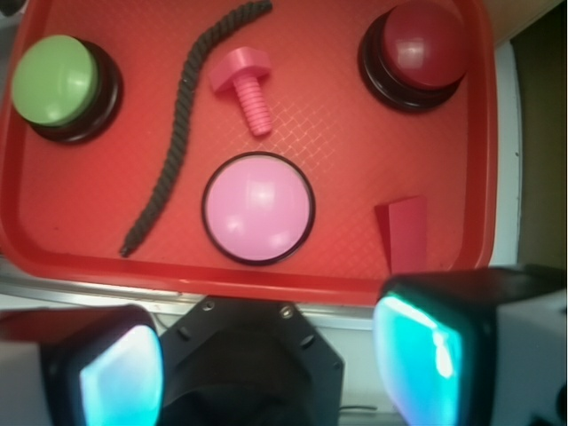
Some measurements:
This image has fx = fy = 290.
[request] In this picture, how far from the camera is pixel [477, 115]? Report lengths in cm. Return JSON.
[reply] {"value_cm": 23.1}
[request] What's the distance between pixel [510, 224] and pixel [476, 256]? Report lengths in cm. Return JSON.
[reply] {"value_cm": 5.7}
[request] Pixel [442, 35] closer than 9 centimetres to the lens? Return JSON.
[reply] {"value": false}
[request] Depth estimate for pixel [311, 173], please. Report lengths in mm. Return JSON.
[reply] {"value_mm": 235}
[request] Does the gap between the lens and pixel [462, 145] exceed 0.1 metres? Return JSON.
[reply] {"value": true}
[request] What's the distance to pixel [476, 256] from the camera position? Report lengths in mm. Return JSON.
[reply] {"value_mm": 227}
